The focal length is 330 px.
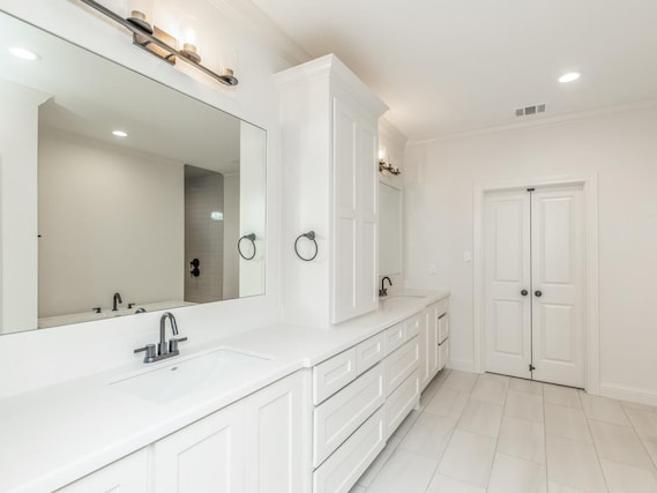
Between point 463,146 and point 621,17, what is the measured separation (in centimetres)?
186

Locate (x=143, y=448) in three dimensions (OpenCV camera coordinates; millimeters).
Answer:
(-488, 536, 897)

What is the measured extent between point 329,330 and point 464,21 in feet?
6.51

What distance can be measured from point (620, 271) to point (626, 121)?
1.38 meters

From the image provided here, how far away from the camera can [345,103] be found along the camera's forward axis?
214 cm

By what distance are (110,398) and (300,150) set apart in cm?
157

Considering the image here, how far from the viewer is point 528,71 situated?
7.84 feet

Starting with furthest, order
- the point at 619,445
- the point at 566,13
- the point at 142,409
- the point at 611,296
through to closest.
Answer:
the point at 611,296
the point at 619,445
the point at 566,13
the point at 142,409

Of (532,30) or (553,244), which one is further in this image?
(553,244)

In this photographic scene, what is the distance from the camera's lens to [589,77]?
2468mm

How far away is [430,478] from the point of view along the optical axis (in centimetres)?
194

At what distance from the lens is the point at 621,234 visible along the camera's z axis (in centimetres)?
290

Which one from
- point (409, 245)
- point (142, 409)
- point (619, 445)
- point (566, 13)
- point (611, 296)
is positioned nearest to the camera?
point (142, 409)

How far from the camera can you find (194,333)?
1.65m

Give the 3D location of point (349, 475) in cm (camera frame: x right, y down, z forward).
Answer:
(11, 121, 174)

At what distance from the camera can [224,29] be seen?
1.80 metres

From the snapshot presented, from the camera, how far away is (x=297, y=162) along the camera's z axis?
211 cm

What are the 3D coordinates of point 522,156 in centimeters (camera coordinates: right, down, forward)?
(203, -94, 336)

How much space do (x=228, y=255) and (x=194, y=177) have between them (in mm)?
458

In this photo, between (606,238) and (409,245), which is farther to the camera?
(409,245)

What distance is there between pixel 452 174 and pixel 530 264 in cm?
129

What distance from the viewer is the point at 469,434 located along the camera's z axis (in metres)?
2.39
